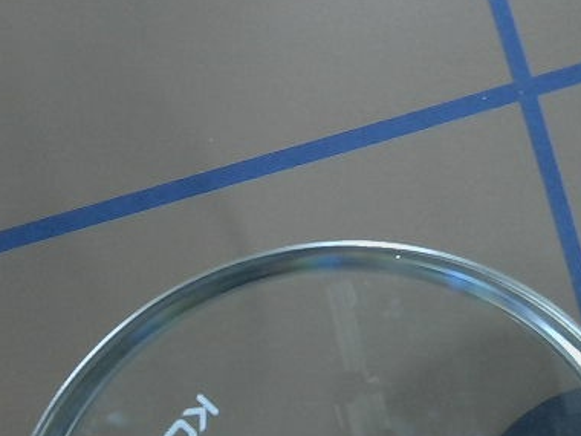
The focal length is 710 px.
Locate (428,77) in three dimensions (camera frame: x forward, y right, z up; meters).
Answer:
(0.366, 0.071, 0.072)

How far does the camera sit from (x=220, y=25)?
1.189 feet

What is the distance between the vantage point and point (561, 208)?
367 mm

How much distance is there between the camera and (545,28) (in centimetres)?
37.0

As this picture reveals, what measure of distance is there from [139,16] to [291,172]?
107 mm

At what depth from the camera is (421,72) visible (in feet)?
1.201

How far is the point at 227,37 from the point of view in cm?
36.2

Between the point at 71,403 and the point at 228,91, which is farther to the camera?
the point at 228,91

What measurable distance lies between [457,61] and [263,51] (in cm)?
9.9

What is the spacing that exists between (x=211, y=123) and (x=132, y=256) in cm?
7.7

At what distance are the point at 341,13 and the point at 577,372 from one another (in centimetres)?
22.5

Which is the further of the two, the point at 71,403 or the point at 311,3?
the point at 311,3

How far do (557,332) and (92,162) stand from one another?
0.241 metres

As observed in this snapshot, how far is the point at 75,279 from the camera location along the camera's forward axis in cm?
35.5

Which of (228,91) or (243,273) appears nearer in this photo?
(243,273)

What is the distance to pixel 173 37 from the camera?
1.185 ft

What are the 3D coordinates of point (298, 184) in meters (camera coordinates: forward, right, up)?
(0.361, 0.004, 0.017)

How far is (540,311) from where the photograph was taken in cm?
20.3

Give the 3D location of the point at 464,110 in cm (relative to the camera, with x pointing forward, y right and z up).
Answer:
(36.7, 8.9, 5.5)

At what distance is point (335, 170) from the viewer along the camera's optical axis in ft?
1.189

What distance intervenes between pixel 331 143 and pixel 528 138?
10.3 cm
